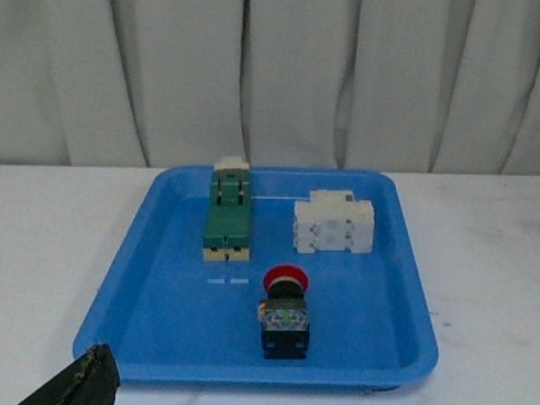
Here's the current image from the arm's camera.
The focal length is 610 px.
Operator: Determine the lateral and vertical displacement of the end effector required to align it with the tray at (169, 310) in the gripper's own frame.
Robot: Left: 0.118 meters, then down: 0.252 meters.
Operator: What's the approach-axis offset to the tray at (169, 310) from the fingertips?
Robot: Around 0.336 meters.
